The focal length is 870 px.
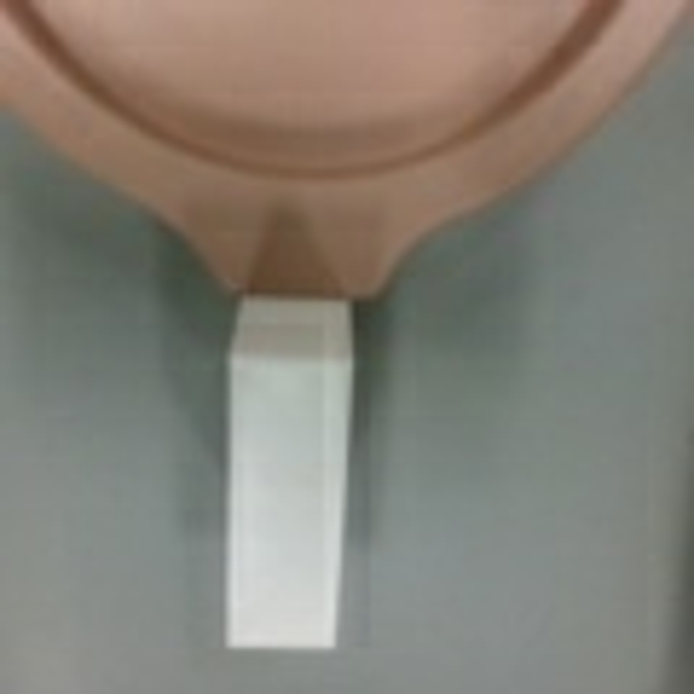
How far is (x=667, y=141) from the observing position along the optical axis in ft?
0.542

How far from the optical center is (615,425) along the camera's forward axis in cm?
18.8

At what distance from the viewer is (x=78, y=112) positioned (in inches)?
5.76

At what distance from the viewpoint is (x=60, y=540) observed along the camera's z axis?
0.195 metres

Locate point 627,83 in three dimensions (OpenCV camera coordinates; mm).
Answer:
(42, -48, 147)

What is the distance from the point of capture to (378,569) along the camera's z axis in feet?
0.660

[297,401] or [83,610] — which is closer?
[297,401]

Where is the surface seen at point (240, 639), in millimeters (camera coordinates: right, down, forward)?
(-24, 48, 158)

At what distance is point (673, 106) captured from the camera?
0.163 m

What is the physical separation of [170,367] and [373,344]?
42 mm

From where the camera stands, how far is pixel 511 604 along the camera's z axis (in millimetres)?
205

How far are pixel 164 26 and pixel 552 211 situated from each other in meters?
0.078

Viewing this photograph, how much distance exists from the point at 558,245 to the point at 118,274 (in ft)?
0.284

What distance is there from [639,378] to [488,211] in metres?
0.048

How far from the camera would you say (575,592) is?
20.4cm

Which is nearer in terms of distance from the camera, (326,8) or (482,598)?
(326,8)

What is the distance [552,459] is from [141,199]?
0.101 metres

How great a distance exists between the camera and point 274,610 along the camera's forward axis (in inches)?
6.13

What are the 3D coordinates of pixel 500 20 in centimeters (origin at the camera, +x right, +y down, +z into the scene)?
(2.1, -5.9, 14.9)

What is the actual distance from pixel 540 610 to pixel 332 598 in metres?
0.070
